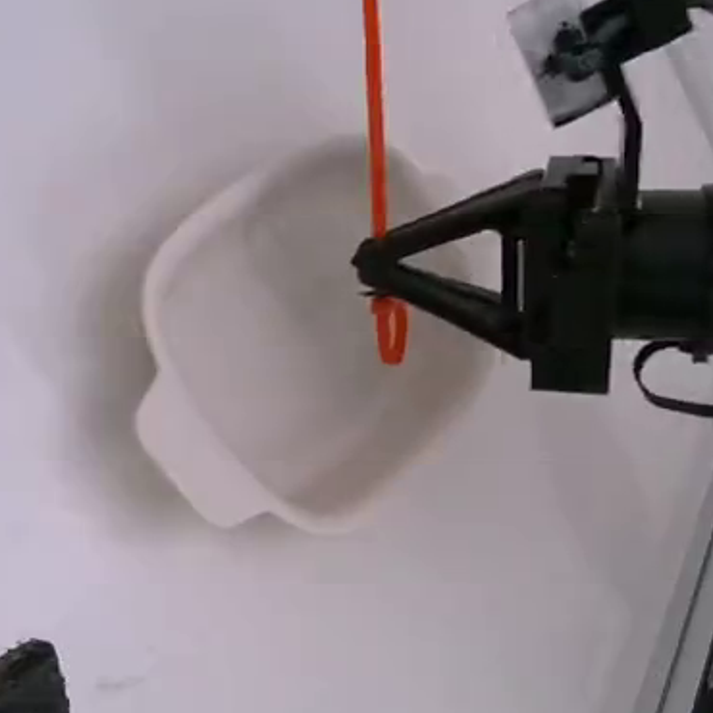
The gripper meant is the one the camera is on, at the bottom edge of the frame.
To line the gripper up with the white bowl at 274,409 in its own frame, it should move 7.0 centimeters to the left and 8.1 centimeters down.
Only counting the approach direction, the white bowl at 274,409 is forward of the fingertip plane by 24.0 centimeters.
